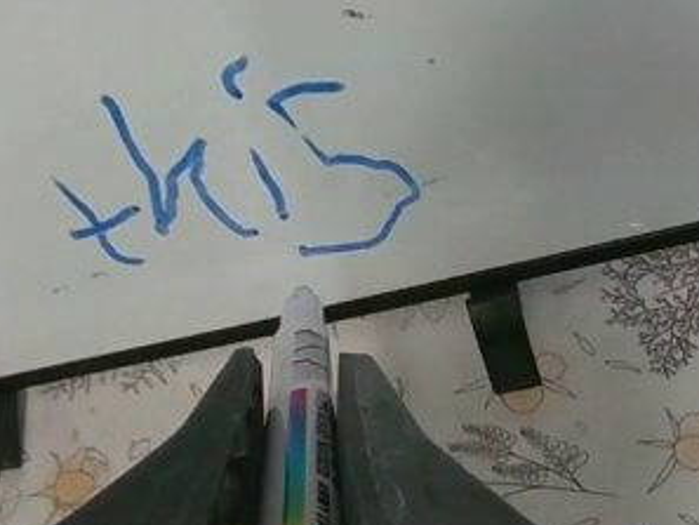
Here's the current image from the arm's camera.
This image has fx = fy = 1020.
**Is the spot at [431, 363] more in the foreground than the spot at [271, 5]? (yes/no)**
no

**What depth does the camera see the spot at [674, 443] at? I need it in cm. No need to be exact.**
27 centimeters

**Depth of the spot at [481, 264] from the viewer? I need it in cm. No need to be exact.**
26 centimeters

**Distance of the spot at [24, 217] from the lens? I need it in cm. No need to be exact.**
26 centimeters

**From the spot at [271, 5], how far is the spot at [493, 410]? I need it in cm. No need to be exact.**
13 centimeters

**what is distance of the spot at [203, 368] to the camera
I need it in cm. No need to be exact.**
31 centimeters

